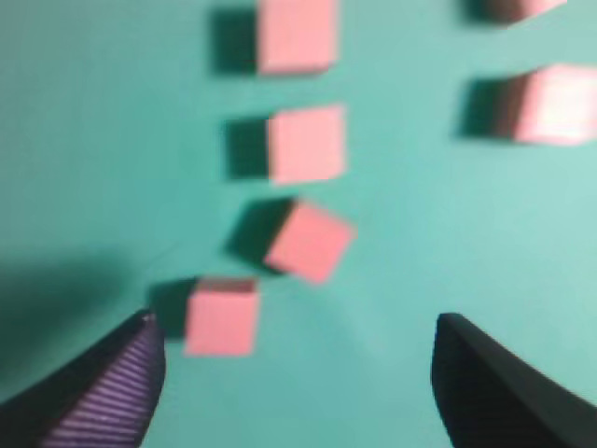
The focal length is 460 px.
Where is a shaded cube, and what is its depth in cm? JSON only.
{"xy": [222, 312], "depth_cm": 21.5}
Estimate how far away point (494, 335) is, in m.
0.27
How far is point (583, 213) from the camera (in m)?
0.26
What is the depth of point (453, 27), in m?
0.23
